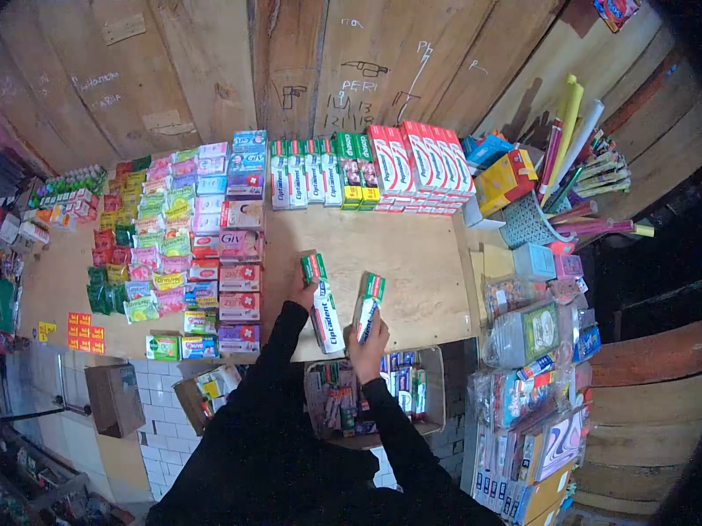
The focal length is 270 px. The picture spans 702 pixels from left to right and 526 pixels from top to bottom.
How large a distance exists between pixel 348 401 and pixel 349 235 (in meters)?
0.488

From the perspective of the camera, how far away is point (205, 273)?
1.842ft

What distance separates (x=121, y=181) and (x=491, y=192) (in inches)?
43.53

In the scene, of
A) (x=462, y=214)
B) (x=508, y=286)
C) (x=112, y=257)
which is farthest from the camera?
(x=462, y=214)

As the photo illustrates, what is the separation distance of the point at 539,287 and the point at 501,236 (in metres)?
0.232

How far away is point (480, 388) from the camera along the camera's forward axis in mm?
604

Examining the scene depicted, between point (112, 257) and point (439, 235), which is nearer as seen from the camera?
point (112, 257)

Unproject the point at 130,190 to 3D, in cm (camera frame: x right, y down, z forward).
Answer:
(-63.1, -21.3, 56.3)

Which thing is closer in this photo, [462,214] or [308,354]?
[308,354]

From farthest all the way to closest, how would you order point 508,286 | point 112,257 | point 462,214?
point 462,214, point 508,286, point 112,257

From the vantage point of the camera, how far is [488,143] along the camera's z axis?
2.244ft

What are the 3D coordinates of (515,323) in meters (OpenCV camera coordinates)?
(0.451, 0.162, 0.622)

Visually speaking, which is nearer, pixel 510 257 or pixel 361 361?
pixel 361 361

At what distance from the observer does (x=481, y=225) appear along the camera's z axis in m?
0.765

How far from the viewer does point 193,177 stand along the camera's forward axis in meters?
0.629

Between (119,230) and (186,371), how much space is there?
0.948 metres

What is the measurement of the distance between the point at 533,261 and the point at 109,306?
4.096ft

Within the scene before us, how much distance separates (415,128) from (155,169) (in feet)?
2.541

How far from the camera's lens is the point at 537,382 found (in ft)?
2.029

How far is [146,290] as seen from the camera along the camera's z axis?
20.56 inches

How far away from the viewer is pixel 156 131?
0.581 m

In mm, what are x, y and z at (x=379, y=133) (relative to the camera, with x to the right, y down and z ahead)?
(87, -371, 705)

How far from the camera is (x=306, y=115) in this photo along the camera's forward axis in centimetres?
70.1
